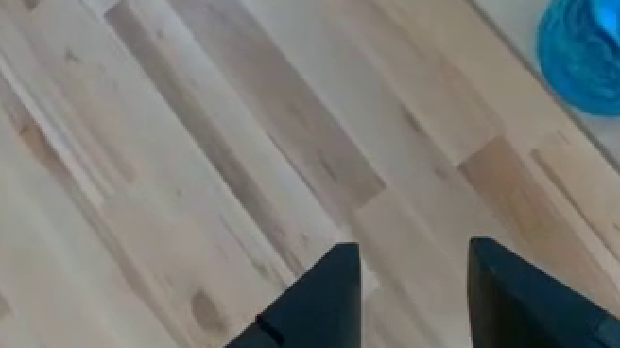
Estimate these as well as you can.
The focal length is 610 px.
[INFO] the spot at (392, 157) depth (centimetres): 41.9
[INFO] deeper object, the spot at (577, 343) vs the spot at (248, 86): spot at (248, 86)
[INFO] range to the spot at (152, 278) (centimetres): 44.6
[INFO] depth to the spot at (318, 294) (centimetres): 8.2
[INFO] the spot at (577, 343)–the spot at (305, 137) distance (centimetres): 36.9
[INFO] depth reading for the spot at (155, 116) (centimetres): 45.3
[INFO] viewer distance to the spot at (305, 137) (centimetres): 43.1
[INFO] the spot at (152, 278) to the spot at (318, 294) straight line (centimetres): 38.5
